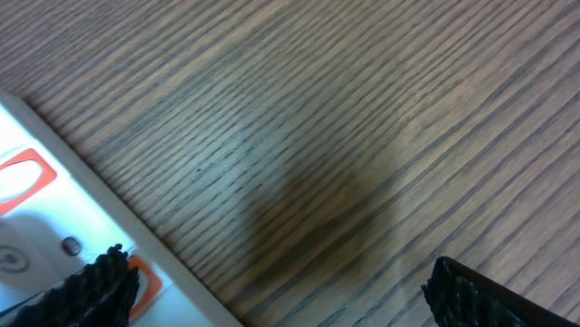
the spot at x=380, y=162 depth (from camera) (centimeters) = 13.0
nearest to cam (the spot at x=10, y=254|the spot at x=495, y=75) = spot at x=10, y=254
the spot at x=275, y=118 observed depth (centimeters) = 13.0
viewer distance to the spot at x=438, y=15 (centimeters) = 13.7
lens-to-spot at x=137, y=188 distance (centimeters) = 12.5
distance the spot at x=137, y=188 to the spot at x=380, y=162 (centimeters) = 10.4
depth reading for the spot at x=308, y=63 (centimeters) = 13.3
